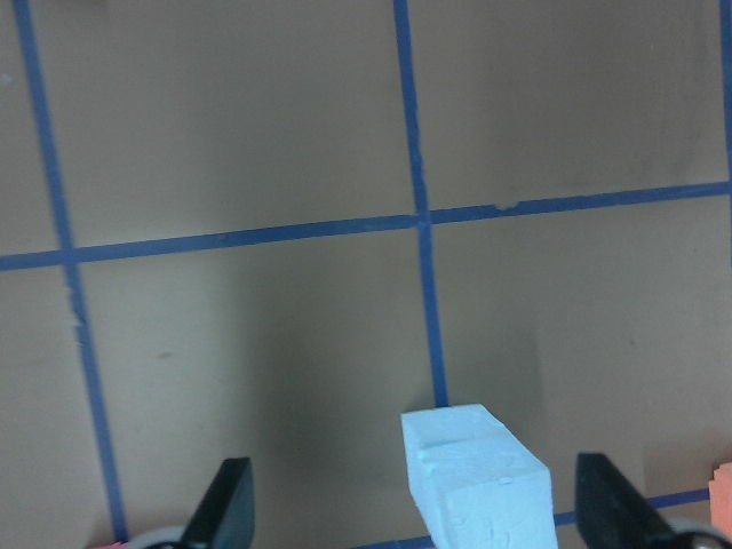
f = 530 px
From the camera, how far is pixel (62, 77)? 0.342 m.
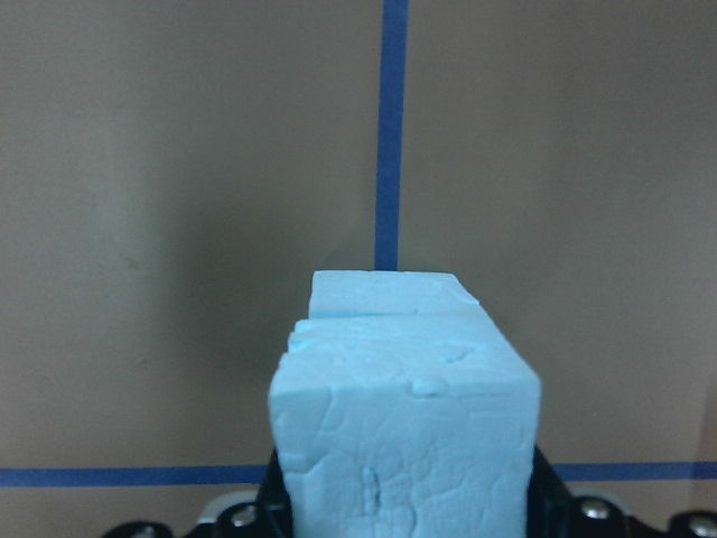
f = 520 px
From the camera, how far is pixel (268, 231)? 0.222 m.
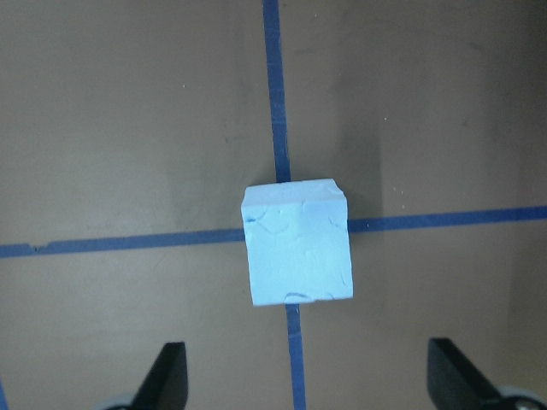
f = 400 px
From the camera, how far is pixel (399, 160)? 0.273 m.
